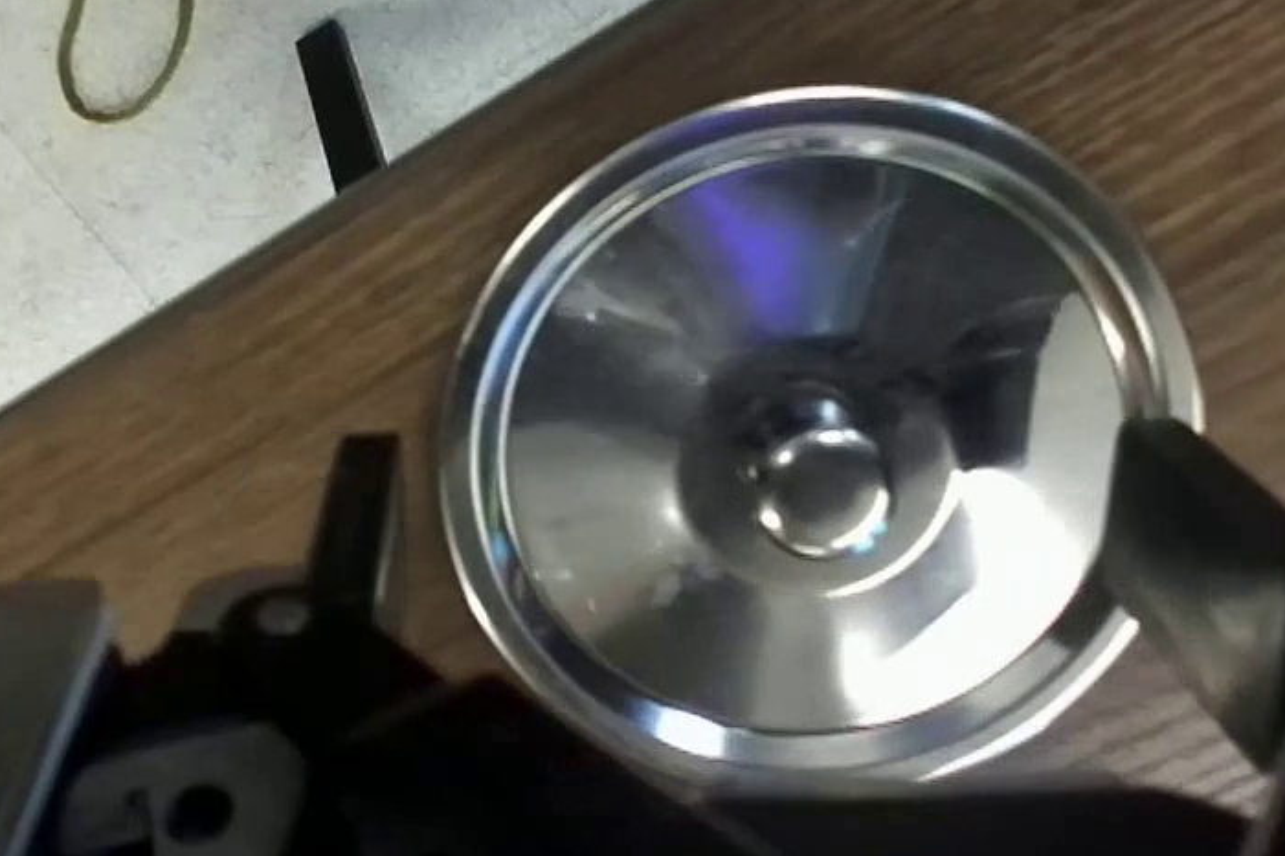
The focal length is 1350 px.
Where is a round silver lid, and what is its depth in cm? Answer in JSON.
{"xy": [825, 337], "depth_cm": 16.7}
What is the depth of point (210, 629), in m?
0.118
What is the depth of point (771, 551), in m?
0.171
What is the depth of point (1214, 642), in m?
0.138
